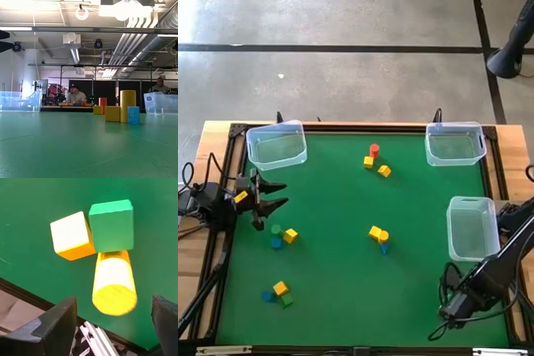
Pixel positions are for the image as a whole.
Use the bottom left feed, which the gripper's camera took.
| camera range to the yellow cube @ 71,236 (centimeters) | 14.4 |
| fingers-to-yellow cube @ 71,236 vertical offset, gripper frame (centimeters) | 3.4 up |
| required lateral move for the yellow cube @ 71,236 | left |
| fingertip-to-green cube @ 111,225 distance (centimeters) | 5.4 |
